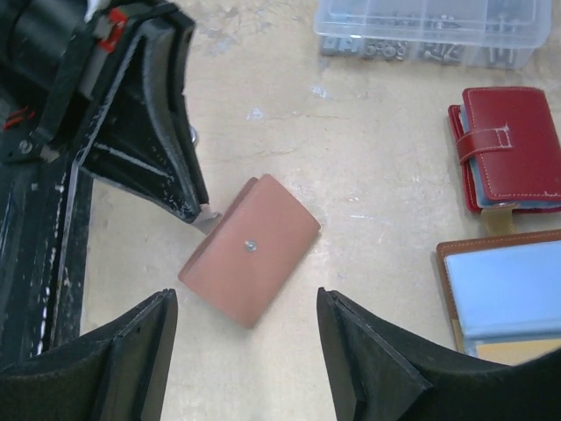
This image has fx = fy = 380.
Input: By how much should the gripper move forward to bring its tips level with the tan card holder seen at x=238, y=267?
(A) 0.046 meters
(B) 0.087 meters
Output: B
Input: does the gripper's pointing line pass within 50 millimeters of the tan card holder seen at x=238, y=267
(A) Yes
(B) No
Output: B
